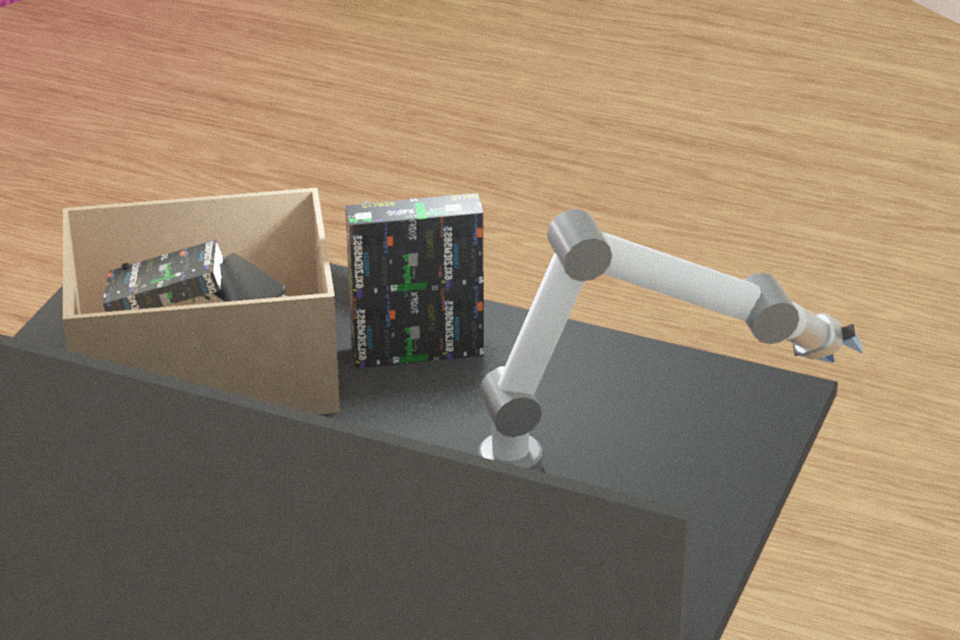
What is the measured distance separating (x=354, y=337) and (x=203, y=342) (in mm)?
274

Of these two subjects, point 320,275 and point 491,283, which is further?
point 491,283

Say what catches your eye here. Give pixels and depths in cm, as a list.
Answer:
- phone (246, 281): 372.1 cm

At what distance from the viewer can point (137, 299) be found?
370.9cm

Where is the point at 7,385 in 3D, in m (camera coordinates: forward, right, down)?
(3.304, -0.641, 0.089)

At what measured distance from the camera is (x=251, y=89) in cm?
632.9

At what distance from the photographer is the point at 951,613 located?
15.426 feet

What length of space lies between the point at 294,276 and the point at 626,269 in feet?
2.371

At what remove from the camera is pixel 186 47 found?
21.358 ft

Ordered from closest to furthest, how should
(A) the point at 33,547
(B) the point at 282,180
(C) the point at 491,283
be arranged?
1. (A) the point at 33,547
2. (C) the point at 491,283
3. (B) the point at 282,180

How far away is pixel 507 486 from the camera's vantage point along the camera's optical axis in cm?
304.8

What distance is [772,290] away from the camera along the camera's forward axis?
349.2 centimetres

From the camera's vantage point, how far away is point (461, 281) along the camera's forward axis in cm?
378.1

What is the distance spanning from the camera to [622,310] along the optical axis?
18.115ft

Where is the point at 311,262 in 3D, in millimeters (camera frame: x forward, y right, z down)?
(3941, -273, -93)

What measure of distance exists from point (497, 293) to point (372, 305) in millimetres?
1810

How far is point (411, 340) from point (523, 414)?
1.156ft

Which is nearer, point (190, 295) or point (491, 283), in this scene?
point (190, 295)
